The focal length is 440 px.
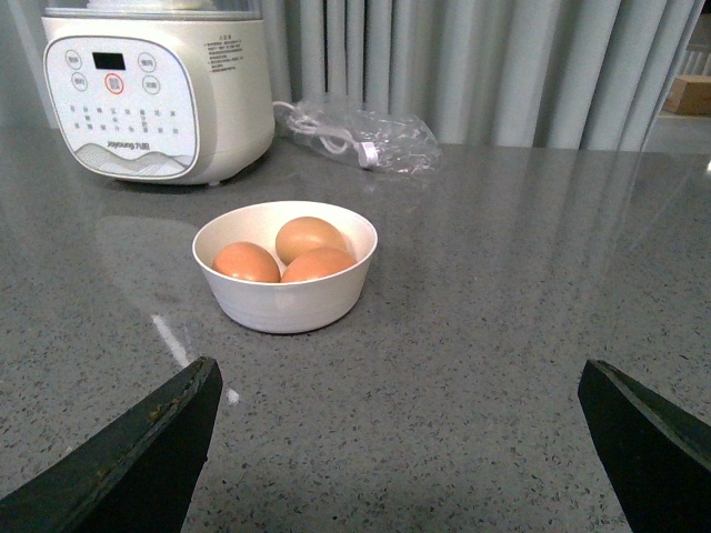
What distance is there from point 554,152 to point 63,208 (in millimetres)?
638

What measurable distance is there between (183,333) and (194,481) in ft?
0.67

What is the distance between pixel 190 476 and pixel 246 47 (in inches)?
18.57

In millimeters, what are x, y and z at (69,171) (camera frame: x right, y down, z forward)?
(-354, -124, 540)

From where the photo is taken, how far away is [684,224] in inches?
17.09

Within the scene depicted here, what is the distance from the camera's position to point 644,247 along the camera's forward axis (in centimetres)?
39.3

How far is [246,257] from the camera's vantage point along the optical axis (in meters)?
0.27

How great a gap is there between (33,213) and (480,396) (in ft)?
1.47

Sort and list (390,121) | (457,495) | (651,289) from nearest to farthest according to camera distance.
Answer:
(457,495) → (651,289) → (390,121)

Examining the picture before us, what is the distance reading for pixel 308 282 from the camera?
24.4cm

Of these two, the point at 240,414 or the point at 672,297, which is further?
the point at 672,297

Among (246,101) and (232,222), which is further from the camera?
(246,101)

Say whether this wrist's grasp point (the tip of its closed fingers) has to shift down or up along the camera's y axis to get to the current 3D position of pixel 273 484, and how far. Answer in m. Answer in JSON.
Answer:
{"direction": "down", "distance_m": 0.071}

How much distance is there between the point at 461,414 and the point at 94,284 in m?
0.27

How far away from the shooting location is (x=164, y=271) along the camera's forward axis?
1.125 ft

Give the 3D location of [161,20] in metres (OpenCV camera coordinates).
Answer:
(-0.175, -0.225, 0.392)

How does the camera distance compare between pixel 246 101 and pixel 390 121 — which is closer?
pixel 246 101

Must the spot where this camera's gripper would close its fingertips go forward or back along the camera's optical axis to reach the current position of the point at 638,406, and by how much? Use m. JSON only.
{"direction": "back", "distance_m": 0.019}

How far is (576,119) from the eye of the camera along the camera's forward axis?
66.6cm

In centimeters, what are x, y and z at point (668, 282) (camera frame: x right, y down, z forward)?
(24.3, 0.9, 34.1)

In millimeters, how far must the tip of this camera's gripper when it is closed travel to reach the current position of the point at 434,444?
129

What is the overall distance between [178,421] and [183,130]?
1.339 feet

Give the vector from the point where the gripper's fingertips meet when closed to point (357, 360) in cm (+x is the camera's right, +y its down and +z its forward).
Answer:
(-0.7, 3.0, 15.9)

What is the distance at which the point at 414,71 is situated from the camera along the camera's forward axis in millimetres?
647

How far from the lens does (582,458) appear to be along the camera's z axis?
20.5 centimetres

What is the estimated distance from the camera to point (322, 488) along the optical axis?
191mm

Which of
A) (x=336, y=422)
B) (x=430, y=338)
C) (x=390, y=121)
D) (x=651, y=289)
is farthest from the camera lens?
(x=390, y=121)
